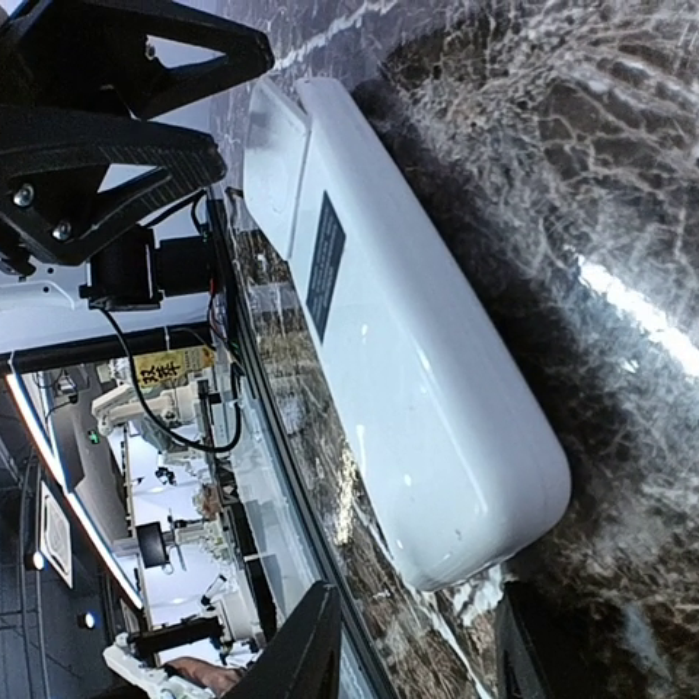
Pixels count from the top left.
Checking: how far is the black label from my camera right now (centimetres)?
10.5 cm

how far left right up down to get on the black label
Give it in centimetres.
Left by 2.0 cm, up by 6.4 cm

